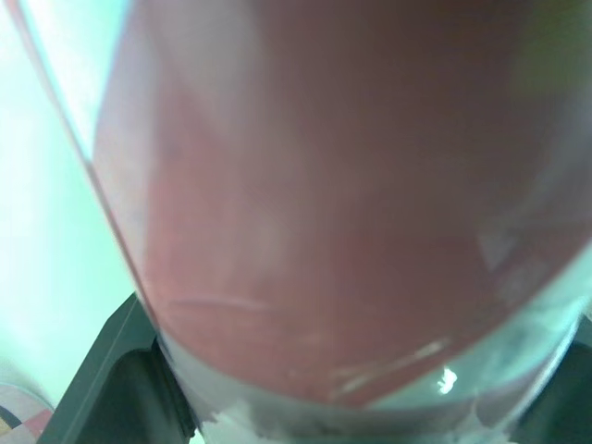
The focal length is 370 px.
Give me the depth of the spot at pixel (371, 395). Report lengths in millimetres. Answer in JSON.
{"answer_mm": 65}
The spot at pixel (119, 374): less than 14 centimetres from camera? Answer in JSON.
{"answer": true}
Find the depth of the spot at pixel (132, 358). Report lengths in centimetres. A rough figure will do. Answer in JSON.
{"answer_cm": 6}
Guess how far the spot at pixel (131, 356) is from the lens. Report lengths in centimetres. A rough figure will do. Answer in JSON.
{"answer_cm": 6}
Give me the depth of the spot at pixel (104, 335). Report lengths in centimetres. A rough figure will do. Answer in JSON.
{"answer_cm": 6}
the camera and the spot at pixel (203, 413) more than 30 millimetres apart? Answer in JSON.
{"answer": true}
